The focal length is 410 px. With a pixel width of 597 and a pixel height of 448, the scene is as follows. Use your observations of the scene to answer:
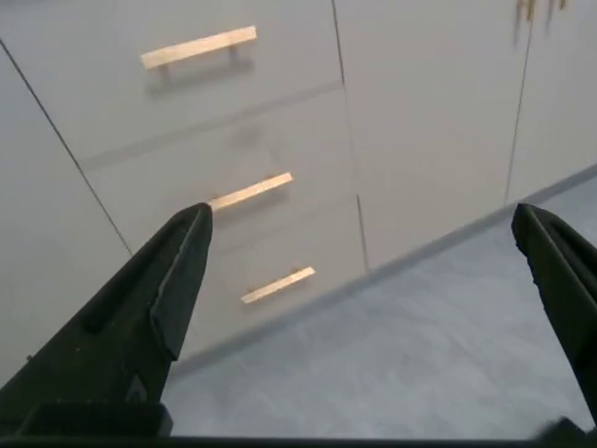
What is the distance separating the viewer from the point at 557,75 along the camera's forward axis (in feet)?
2.688

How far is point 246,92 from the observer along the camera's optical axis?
588 millimetres

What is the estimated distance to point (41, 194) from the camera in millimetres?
556

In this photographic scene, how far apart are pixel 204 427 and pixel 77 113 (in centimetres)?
57.9

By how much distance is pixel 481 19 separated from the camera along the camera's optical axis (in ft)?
2.223

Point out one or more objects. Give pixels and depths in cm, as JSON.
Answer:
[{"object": "drawers", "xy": [226, 112], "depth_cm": 59.2}]

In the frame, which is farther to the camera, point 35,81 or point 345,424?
point 345,424

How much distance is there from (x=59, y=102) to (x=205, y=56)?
7.17 inches

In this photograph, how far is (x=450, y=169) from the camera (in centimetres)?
85.3

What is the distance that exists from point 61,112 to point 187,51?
0.166 m

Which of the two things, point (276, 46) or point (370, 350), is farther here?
point (370, 350)

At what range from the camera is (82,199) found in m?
0.579

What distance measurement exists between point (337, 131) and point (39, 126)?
414mm

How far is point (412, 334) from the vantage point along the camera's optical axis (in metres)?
0.806

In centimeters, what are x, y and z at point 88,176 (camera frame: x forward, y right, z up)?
(56.5, -27.6, 6.4)

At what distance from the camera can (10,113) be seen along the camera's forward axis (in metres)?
0.494

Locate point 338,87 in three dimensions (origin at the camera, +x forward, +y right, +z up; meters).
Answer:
(0.642, 0.065, 0.216)
